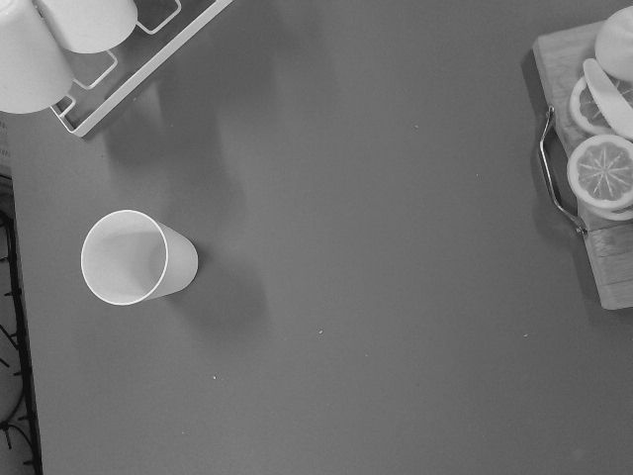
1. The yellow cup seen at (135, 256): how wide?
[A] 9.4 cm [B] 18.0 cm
A
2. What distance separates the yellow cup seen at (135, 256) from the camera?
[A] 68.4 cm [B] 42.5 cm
B
